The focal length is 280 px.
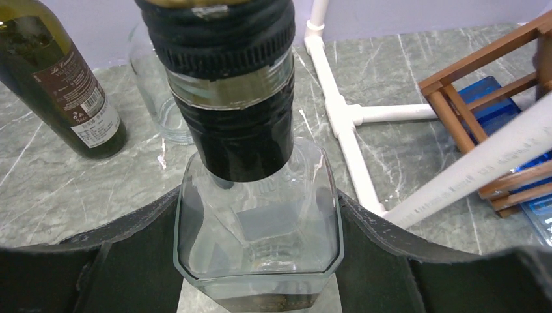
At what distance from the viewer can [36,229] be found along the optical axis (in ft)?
1.118

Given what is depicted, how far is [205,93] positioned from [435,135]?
48.9cm

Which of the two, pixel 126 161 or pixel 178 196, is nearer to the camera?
pixel 178 196

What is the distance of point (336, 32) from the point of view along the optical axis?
0.560 metres

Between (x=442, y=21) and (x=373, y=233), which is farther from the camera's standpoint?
(x=442, y=21)

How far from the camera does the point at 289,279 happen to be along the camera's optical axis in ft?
0.345

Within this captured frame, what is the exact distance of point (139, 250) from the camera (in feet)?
0.277

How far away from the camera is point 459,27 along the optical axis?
2.076 feet

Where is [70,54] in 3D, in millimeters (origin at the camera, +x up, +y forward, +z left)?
(104, 278, 205)

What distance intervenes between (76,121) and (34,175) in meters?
0.128

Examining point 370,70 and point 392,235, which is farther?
point 370,70

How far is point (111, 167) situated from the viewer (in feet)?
1.279

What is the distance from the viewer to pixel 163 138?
419 millimetres

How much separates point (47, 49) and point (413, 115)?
0.484 metres

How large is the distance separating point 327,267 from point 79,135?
1.167 ft

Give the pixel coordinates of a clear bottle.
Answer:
[260,225]

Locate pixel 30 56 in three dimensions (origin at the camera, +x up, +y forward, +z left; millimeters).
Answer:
(91, 249, 220)

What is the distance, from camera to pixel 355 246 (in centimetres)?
10.2
